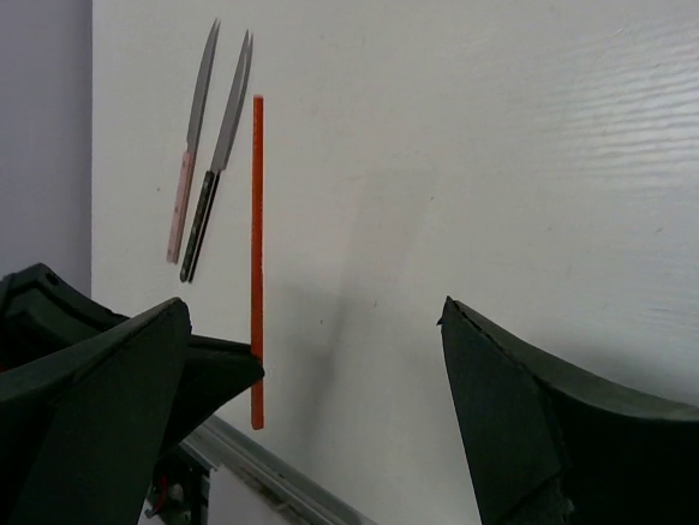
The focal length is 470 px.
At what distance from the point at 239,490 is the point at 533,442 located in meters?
0.369

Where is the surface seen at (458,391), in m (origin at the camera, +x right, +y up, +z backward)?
(0.031, -0.037, -0.136)

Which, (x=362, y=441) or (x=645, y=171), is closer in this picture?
(x=645, y=171)

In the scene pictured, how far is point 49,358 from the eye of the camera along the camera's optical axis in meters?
0.095

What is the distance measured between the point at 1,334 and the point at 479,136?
0.734ft

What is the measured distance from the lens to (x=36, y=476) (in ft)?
0.239

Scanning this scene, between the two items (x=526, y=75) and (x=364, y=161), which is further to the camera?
(x=364, y=161)

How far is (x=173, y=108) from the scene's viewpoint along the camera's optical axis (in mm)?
475

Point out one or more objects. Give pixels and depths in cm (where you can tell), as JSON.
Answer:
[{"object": "chopstick", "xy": [257, 252]}, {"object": "knives", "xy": [227, 135], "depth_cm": 39.4}]

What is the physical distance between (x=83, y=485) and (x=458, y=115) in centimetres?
21.8

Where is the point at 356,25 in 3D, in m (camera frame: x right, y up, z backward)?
(0.004, 0.146, -0.288)

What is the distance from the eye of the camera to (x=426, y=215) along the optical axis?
253 mm

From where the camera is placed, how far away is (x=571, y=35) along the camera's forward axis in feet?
0.651

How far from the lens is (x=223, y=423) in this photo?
416 millimetres

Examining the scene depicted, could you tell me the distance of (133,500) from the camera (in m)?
0.109

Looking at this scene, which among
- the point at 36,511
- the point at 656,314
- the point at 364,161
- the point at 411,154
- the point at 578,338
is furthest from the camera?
the point at 364,161

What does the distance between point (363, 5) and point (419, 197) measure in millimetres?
127

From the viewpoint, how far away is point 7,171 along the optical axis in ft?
2.123
